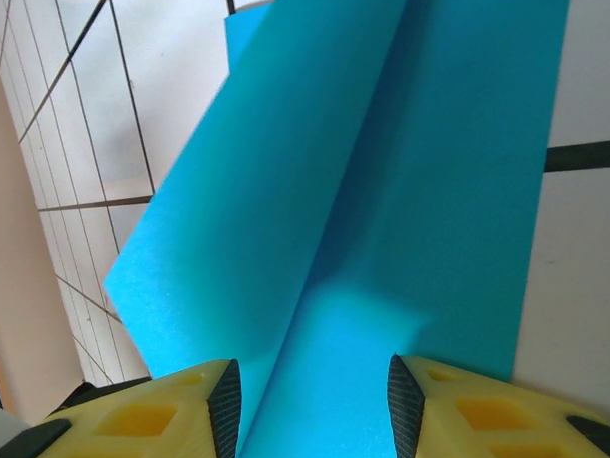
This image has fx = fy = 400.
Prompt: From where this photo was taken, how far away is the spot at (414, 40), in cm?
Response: 7.7 centimeters

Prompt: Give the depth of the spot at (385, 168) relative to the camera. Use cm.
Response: 8.9 centimeters

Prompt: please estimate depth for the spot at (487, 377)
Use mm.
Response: 75 millimeters

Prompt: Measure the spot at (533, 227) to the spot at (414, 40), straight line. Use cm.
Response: 4.2 centimeters

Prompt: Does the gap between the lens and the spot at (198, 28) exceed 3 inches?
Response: Yes

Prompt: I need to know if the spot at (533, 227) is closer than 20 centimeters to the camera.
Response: Yes

